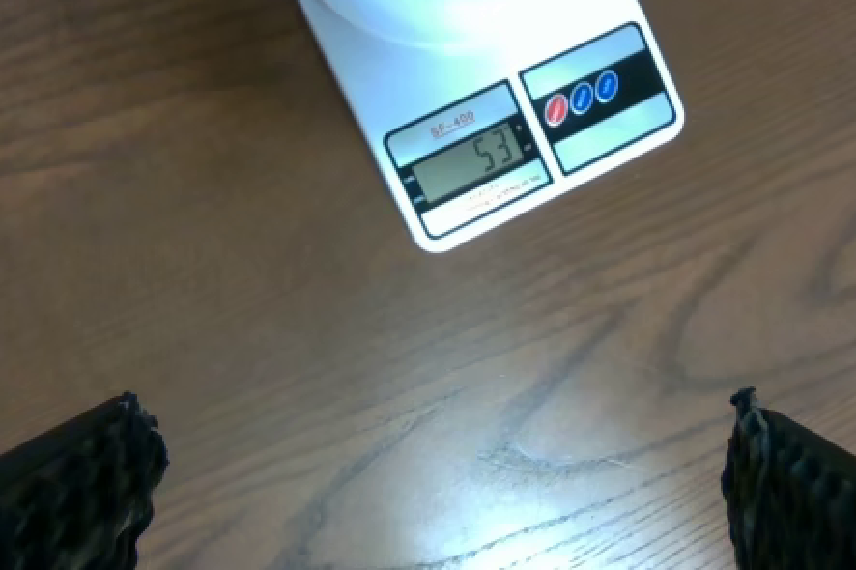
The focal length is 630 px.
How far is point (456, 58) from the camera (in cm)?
29.9
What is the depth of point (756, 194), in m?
0.337
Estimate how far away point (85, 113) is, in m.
0.301
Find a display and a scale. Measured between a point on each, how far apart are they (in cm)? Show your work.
Display: pixel (480, 155), depth ≈ 30.2 cm
Scale: pixel (507, 84), depth ≈ 30.4 cm
Gap in the image plane ≈ 3.7 cm
Depth gap = 30.4 - 30.2 = 0.2 cm
Total distance = √(gap in the image plane² + depth gap²) = √(3.7² + 0.2²) = 3.7 cm
